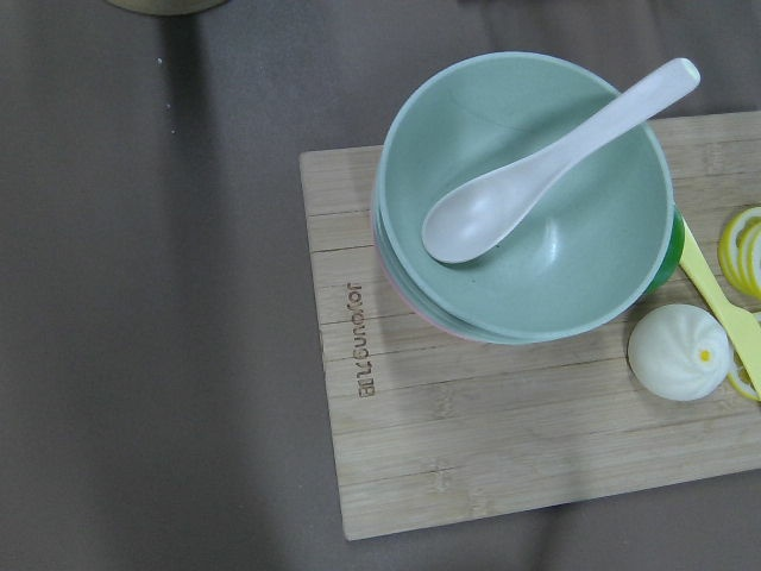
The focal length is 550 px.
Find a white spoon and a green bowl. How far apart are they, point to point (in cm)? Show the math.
White spoon: at (482, 211), depth ≈ 28.3 cm
Green bowl: at (587, 250), depth ≈ 28.5 cm
Difference in the image plane ≈ 5.9 cm
Depth difference = 28.5 − 28.3 = 0.2 cm
Straight-line distance = √(difference in the image plane² + depth difference²) = √(5.9² + 0.2²) = 5.9 cm
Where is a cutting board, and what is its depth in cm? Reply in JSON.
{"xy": [453, 428], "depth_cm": 34.2}
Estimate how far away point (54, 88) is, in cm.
34.3
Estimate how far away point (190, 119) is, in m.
0.350
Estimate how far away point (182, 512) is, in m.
0.328
